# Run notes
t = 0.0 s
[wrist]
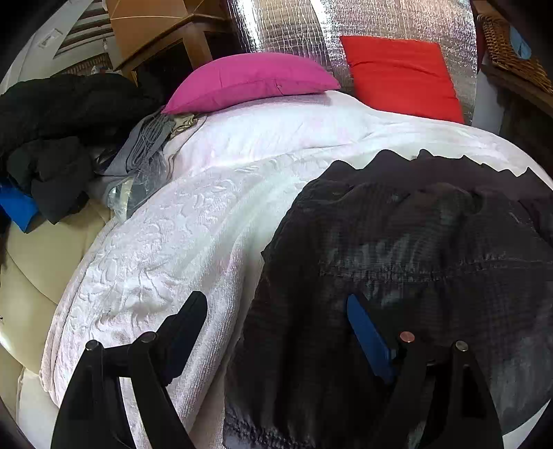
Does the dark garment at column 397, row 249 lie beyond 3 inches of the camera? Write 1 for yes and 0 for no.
1
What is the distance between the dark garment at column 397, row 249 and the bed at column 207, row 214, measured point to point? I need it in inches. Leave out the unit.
9.5
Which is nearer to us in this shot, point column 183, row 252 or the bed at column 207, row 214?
point column 183, row 252
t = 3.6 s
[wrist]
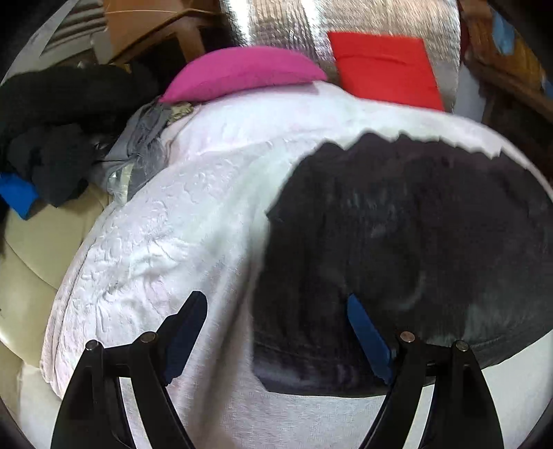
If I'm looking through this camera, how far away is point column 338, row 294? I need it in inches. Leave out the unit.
4.9
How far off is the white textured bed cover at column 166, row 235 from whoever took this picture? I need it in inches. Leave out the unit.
10.5
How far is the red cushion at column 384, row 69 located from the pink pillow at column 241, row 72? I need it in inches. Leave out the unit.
19.9
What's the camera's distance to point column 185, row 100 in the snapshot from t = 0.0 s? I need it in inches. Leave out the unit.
15.3
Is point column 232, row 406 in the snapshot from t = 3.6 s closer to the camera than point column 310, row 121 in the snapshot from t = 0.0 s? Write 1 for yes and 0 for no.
1
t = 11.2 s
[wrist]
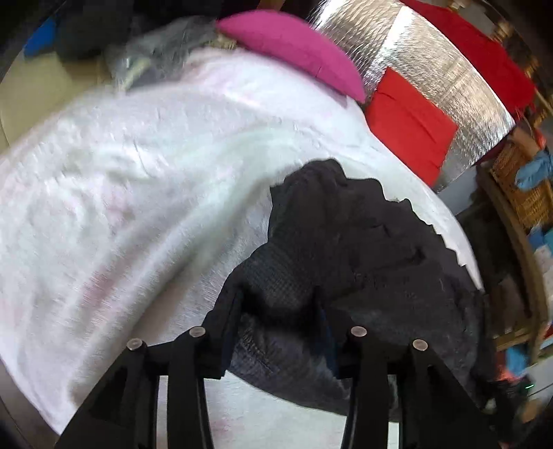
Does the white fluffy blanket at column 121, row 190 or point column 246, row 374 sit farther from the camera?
white fluffy blanket at column 121, row 190
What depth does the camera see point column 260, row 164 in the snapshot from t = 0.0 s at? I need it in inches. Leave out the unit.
14.9
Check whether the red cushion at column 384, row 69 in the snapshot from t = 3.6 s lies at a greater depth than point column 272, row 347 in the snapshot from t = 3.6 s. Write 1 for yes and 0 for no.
1
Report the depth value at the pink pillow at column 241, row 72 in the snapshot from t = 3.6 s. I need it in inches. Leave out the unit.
14.4
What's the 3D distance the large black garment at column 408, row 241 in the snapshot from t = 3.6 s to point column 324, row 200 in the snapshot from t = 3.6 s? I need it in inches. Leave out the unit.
3.0
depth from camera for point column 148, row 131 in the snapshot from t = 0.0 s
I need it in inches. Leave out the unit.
15.8
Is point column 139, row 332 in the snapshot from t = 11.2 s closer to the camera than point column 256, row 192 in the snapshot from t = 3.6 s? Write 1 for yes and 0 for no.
1
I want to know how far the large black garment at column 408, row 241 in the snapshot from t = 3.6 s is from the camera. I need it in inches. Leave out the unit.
5.1
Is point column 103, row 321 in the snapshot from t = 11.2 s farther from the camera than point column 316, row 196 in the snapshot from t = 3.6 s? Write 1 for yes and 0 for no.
0
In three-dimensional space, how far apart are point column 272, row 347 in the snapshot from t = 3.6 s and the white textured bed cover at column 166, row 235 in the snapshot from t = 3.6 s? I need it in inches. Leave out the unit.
8.9
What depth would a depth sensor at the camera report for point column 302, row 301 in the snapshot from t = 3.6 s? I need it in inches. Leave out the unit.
4.9
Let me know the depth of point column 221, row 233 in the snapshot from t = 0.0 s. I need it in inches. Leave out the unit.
9.6
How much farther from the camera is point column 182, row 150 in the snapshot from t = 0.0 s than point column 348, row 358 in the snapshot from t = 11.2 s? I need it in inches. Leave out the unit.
15.0
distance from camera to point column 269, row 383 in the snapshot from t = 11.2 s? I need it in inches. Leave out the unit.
4.5
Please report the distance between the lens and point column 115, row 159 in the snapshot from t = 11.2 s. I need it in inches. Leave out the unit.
7.5
